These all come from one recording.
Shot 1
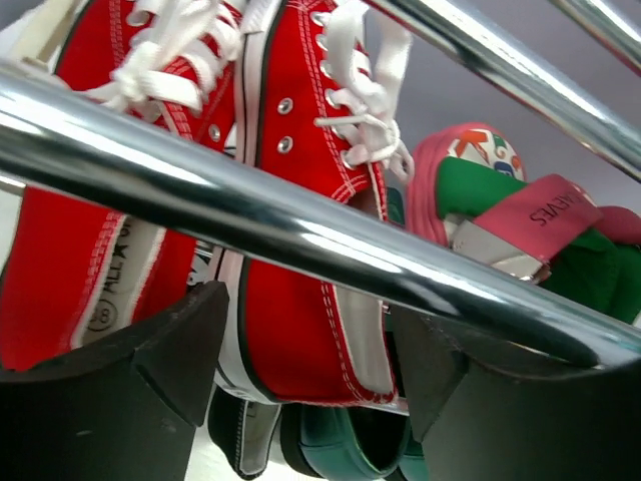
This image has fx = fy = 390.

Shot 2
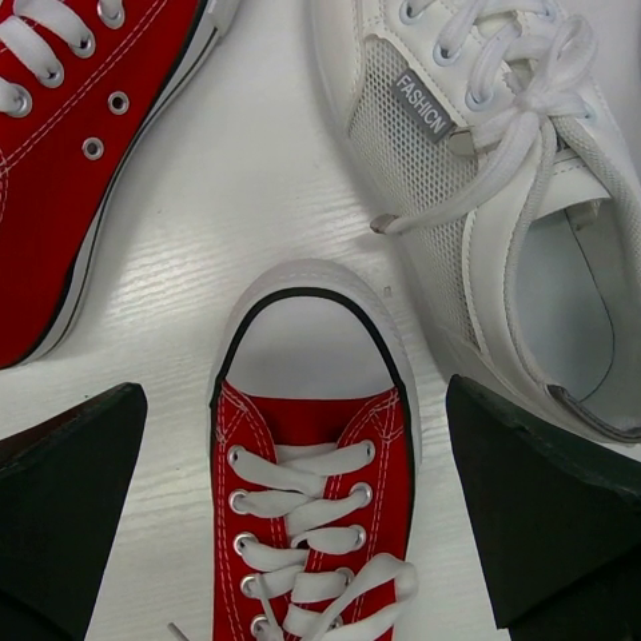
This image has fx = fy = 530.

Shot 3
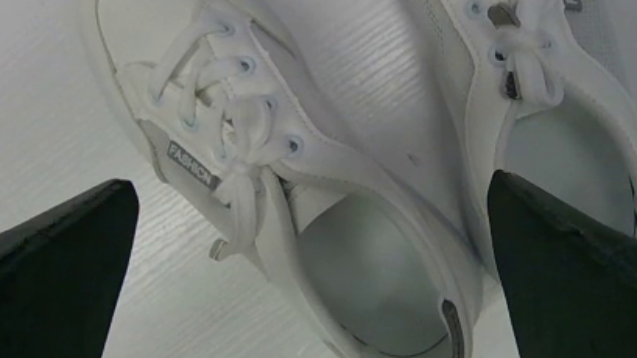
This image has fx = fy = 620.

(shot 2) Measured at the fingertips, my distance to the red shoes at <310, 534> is 0.071 m.
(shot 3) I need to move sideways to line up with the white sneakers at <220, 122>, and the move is 0.037 m to the left.
